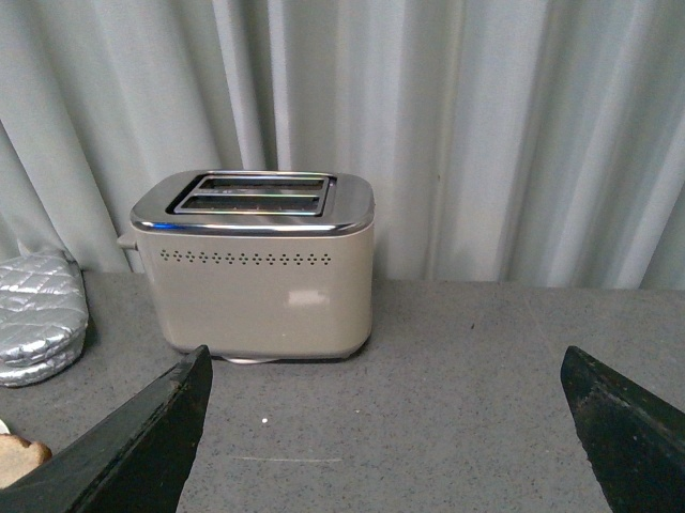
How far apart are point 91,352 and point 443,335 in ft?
1.44

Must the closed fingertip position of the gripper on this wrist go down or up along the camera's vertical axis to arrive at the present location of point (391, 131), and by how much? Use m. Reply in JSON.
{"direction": "up", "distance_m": 0.192}

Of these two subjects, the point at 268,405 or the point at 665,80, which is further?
the point at 665,80

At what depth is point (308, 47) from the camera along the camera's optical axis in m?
0.54

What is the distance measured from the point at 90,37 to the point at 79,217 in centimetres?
24.4

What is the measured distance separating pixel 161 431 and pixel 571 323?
1.948 ft

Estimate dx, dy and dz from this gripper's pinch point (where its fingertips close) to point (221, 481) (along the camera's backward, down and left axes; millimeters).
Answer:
(-270, 171, 115)

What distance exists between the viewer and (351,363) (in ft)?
1.64

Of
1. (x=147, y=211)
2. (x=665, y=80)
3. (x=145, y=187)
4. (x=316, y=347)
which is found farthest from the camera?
(x=145, y=187)

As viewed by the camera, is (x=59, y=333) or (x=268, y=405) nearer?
(x=268, y=405)

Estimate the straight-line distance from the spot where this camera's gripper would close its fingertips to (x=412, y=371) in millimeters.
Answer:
406

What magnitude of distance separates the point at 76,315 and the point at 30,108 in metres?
0.27

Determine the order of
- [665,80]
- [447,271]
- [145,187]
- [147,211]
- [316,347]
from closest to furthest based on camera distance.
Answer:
[147,211], [316,347], [665,80], [145,187], [447,271]

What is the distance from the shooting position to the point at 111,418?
73mm

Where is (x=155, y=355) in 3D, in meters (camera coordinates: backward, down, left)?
(-0.512, 0.113, 0.226)

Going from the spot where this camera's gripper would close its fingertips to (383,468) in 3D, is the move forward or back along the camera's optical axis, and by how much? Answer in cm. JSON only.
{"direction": "forward", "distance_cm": 28.2}

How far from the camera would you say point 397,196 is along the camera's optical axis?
23.65 inches

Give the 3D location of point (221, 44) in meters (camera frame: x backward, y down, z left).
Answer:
(-0.510, -0.263, 0.147)

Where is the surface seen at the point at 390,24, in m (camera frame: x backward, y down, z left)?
(-0.492, -0.277, -0.055)

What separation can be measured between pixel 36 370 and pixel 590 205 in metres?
0.72

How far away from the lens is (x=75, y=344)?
0.49 meters

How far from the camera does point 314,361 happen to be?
1.642 feet

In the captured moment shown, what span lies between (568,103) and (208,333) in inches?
21.12

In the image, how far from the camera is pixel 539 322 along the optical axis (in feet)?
1.85

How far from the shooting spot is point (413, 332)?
547 mm

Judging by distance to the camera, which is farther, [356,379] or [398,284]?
[398,284]

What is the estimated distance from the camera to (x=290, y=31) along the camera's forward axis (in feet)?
1.68
